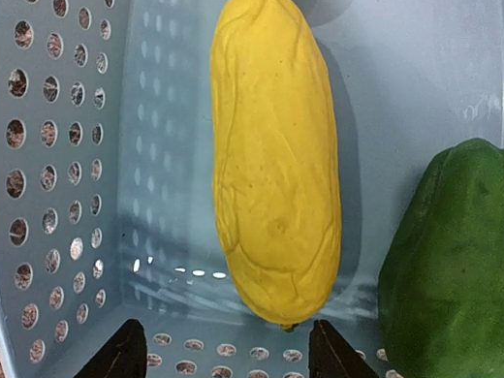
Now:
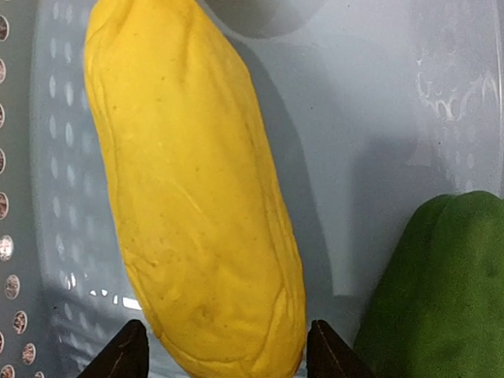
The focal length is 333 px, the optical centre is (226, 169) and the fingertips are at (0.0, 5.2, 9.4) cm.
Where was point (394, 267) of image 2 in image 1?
[414, 200]
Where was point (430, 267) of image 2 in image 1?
[440, 188]
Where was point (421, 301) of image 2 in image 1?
[432, 216]
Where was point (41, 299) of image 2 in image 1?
[113, 225]
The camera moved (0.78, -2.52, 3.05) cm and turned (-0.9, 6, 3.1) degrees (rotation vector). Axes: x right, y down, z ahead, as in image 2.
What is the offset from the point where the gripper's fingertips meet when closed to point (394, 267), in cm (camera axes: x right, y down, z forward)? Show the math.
In image 1: (414, 200)
Lens distortion: too large to triangulate
Depth ~ 9.9 cm
Right of the camera ~ 5.7 cm
Down from the camera ~ 3.3 cm
From the fingertips = (right, down, depth) - fingertips = (5.7, 3.3, 9.9) - (0.0, 5.2, 9.4) = (5.7, -1.9, 0.5) cm
Between the fingers? no
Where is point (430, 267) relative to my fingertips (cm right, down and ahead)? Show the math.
In image 1: (440, 188)
Lens distortion: too large to triangulate
Depth ~ 7.8 cm
Right of the camera ~ 5.7 cm
Down from the camera ~ 2.7 cm
From the fingertips = (right, down, depth) - fingertips = (5.7, 2.7, 7.8) - (0.0, 5.2, 9.4) = (5.7, -2.5, -1.6) cm
Between the fingers? no
